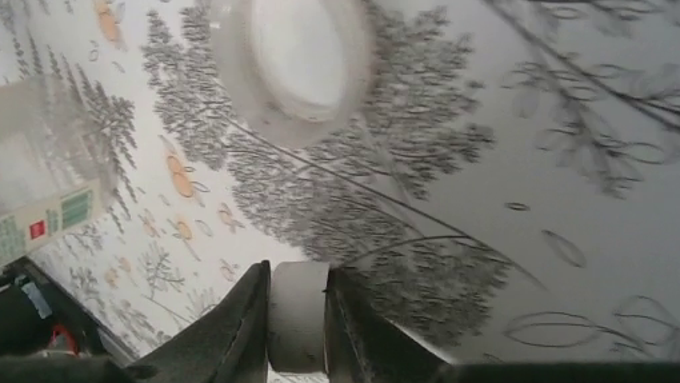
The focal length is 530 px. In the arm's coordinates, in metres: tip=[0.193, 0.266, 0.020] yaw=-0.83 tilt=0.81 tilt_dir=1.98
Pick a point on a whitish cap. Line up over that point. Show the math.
Whitish cap: pixel (299, 320)
Going straight down, the gripper lands at: (297, 278)
Error right in the image ≈ 0.012 m
Error up in the image ≈ 0.001 m
Image right, in the arm's axes = (cos(yaw), sin(yaw)) = (cos(-0.83), sin(-0.83)) = (0.675, -0.738)
Image up, in the arm's axes = (-sin(yaw), cos(yaw)) = (0.738, 0.675)
Move = error right × image right + error up × image up = 0.012 × (0.675, -0.738) + 0.001 × (0.738, 0.675) = (0.009, -0.008) m
Goal = tip + move = (0.193, 0.266) + (0.009, -0.008) = (0.202, 0.258) m
Length of the move = √(0.009² + (-0.008)²) = 0.012 m
Lined up to begin with (within 0.02 m)? 0.012 < 0.02, so yes
